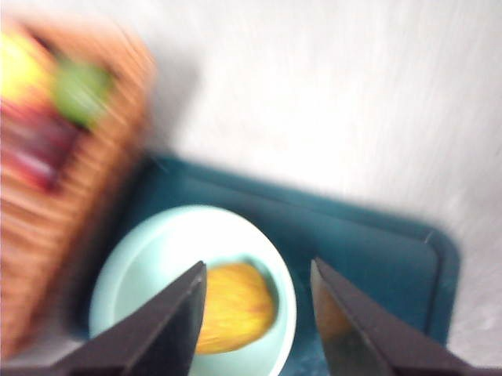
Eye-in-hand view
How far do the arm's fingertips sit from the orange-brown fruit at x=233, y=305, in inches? 4.1
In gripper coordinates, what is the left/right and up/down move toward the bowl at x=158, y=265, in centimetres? 7.1 to the left / 7.0 down
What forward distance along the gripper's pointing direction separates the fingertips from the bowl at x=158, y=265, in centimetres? 10.9
